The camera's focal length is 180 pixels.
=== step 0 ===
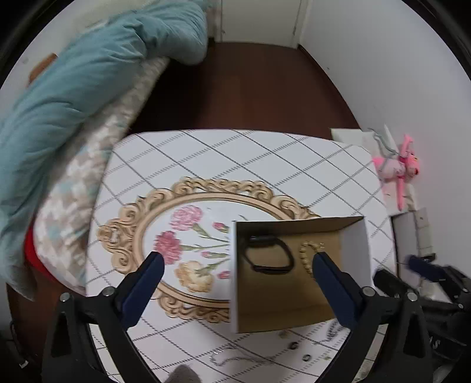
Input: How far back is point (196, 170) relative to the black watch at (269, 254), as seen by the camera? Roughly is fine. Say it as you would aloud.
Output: five centimetres
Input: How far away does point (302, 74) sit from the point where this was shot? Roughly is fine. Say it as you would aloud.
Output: one hundred eighteen centimetres
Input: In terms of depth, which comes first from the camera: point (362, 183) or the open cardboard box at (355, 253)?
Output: the open cardboard box at (355, 253)
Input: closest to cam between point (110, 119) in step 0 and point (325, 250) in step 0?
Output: point (325, 250) in step 0
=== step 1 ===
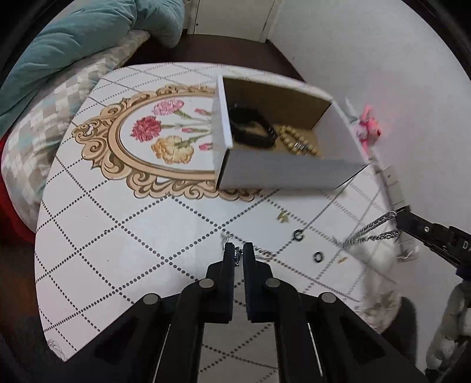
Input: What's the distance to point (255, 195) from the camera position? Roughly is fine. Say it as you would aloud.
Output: twenty centimetres
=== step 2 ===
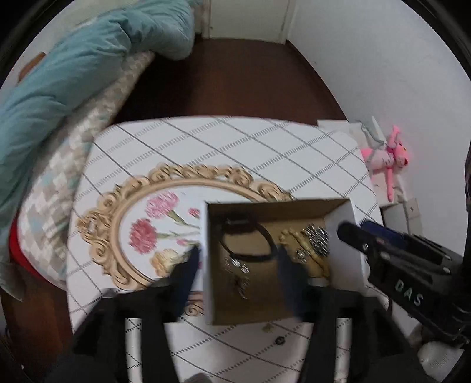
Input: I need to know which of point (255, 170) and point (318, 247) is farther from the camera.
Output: point (255, 170)
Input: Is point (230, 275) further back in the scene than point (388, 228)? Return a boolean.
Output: true
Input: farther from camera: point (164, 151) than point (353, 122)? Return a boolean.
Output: false
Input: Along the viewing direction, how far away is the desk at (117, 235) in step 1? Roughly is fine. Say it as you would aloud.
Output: fifteen centimetres
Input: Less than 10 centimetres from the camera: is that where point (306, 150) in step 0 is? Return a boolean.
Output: false
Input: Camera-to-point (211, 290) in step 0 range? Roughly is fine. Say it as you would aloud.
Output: twenty-two centimetres
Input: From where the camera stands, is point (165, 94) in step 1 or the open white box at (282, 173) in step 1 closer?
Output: the open white box at (282, 173) in step 1
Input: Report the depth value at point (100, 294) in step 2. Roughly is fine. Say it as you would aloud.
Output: eighteen centimetres
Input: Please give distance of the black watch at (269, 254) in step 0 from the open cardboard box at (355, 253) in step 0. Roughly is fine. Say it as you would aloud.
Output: thirteen centimetres
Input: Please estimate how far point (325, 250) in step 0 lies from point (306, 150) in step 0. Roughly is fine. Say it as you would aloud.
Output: eighteen centimetres
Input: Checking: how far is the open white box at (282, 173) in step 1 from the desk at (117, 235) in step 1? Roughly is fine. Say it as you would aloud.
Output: eighteen centimetres
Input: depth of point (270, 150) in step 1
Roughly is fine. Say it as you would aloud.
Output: twenty-three centimetres
